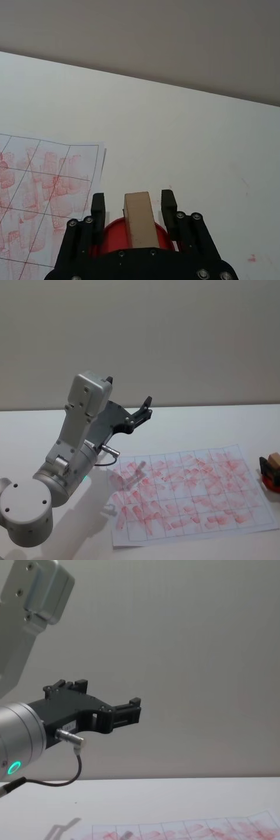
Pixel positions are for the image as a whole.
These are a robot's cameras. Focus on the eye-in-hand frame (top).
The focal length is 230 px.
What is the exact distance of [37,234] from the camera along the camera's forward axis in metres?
0.185

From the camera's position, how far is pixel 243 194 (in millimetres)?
234

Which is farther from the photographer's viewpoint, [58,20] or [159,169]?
[58,20]

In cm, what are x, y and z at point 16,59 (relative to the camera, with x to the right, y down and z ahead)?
(-17.9, -11.7, 32.5)

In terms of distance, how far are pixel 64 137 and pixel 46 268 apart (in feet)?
0.428

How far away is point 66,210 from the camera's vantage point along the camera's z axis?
7.90 inches

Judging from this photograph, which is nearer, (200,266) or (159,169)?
(200,266)

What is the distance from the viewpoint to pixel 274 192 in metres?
0.239

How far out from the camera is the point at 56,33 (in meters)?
0.303

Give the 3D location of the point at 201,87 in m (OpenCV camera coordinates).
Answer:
(0.084, -0.073, 0.325)

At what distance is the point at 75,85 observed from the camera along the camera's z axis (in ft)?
0.996

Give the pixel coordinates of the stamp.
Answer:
(139,219)

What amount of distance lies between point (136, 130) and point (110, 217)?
105 mm

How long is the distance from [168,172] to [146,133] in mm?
53

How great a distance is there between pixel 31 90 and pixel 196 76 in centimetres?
21.6

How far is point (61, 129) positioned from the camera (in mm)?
258

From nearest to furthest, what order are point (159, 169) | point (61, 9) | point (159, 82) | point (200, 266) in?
point (200, 266)
point (159, 169)
point (61, 9)
point (159, 82)

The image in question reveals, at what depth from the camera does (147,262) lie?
0.103m
